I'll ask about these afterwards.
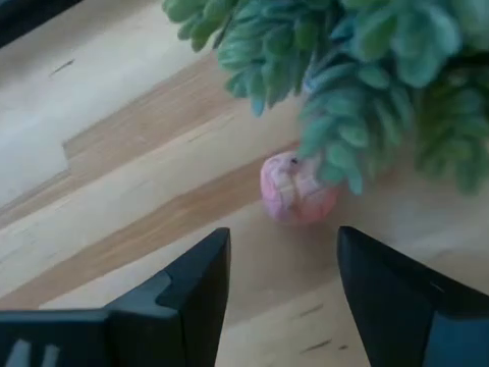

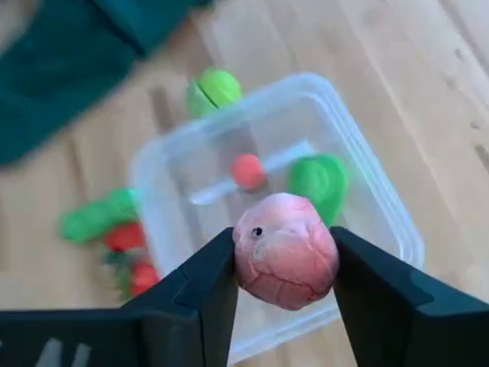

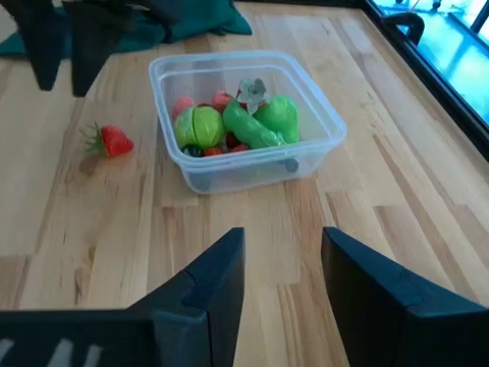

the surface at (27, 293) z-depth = 25 cm.
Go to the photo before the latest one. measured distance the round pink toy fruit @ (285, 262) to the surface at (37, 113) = 37 cm.
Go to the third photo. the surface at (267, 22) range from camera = 60 cm.
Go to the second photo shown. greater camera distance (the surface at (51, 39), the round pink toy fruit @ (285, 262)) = The surface at (51, 39).
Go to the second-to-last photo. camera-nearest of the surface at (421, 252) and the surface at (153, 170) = The surface at (421, 252).
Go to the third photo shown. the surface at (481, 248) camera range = 31 cm.
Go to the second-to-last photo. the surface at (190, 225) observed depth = 30 cm.
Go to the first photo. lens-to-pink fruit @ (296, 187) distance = 12 cm.
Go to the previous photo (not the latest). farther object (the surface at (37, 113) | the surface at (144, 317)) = The surface at (37, 113).
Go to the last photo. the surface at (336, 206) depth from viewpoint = 33 cm.
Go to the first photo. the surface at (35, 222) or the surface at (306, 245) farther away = The surface at (35, 222).
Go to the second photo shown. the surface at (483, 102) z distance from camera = 28 cm.
